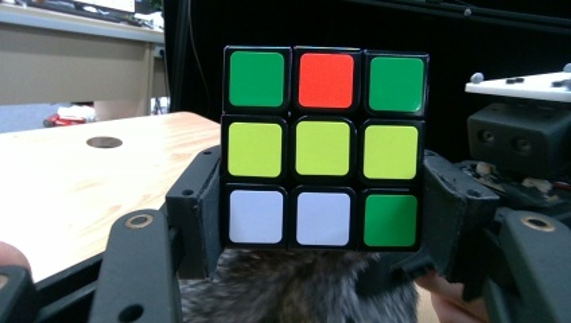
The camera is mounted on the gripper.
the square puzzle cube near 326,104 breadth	0.06 metres
